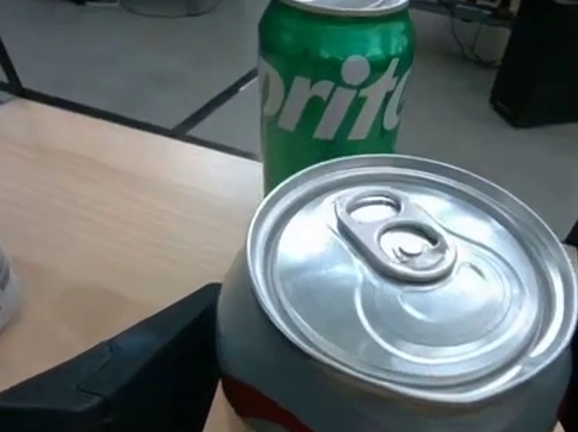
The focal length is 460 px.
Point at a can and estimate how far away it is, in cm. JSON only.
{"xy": [399, 298], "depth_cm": 7.3}
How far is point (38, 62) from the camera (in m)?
2.171
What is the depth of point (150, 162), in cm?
28.6
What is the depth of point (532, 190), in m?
1.778
